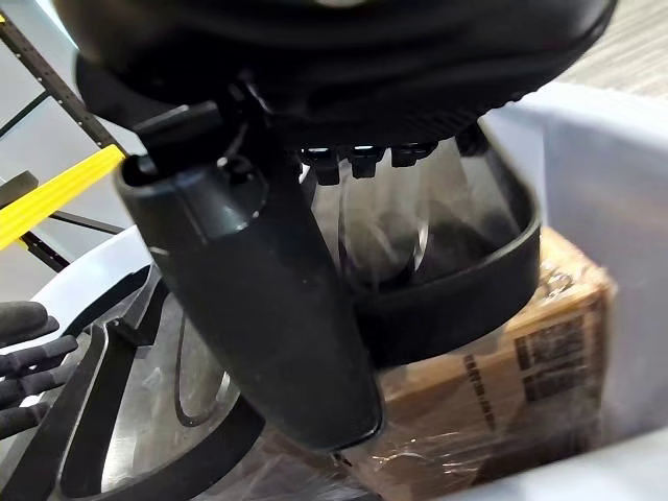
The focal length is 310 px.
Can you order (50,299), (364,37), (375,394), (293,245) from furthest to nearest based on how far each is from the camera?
(50,299) → (375,394) → (293,245) → (364,37)

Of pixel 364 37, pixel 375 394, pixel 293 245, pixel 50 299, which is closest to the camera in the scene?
pixel 364 37

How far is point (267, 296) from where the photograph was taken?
0.064 m

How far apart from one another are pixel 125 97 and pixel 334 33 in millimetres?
34

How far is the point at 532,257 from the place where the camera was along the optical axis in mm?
95

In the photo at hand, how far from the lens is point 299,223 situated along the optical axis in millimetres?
64

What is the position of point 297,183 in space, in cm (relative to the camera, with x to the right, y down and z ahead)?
(-0.7, -1.6, 6.6)

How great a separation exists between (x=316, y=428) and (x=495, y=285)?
6.5 centimetres

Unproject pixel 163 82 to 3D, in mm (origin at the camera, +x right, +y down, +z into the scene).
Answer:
(-26, -27, 48)

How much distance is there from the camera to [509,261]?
0.293 feet

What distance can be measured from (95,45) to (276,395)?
0.245ft

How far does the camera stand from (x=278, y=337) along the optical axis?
0.228 feet

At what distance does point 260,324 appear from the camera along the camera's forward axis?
0.067 m

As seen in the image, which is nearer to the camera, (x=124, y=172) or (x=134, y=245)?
(x=124, y=172)

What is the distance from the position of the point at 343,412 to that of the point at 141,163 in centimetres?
7.5

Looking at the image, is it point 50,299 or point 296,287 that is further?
point 50,299

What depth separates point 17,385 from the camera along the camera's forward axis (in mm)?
245

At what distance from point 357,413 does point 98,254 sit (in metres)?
0.481

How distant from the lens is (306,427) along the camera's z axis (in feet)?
0.281

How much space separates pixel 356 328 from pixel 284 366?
2.1 centimetres

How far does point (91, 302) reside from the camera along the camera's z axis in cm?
44.7

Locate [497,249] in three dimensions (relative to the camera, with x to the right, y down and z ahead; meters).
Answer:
(0.051, -0.003, 0.098)

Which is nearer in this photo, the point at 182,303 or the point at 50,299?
the point at 182,303
